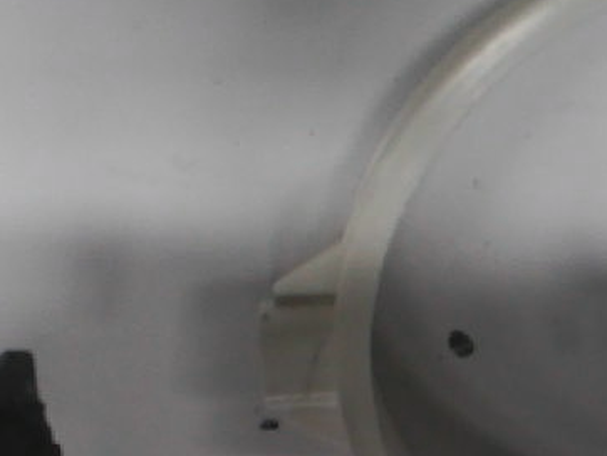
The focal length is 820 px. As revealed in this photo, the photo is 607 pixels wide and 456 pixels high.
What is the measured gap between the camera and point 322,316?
5.40 inches

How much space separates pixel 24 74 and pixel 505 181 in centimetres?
8.2

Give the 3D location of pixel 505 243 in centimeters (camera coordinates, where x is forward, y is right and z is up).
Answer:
(14.0, 3.5, -0.3)

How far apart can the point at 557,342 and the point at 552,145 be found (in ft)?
0.115

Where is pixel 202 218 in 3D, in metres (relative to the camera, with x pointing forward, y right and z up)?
(0.142, -0.017, 0.002)

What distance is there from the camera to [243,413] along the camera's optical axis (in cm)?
14.9

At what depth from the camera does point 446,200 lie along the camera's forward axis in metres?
0.138

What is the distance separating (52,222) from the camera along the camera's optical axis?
0.144 meters

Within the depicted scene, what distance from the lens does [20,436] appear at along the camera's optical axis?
3.85 inches

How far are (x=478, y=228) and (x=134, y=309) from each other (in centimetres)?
6.2

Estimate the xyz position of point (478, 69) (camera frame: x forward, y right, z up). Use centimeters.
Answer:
(12.9, 2.8, 2.5)

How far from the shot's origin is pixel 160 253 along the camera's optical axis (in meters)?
0.144

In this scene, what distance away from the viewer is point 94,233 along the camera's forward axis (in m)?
0.144

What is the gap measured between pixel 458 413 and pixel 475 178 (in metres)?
0.043

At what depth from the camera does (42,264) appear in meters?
0.146

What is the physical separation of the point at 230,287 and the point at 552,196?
5.7 cm

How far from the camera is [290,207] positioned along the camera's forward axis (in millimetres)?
140

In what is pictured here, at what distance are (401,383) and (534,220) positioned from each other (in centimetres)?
3.7
